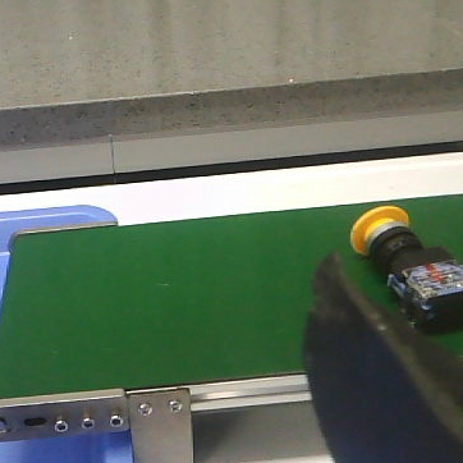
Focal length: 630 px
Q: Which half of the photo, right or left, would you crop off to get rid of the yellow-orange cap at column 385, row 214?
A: right
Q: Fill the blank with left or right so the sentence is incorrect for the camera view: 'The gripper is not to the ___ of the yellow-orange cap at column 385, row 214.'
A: left
